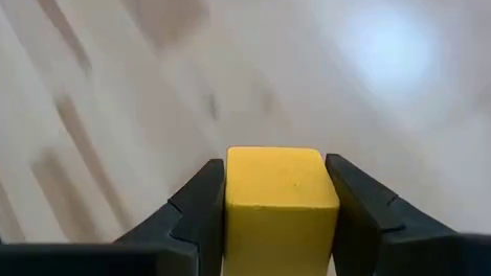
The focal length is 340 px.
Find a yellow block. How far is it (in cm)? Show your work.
Location: (283, 204)
Edge pixels: (226, 224), (334, 227)
Span in pixels = sqrt((334 - 226)^2 + (227 - 224)^2) = 108 px
Physical span ≈ 2.6 cm
Distance from the camera = focal length * physical span / span in pixels = 340 * 2.6 / 108 = 8.2 cm
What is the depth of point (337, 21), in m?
0.192
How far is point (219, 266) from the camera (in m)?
0.086
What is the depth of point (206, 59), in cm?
21.5
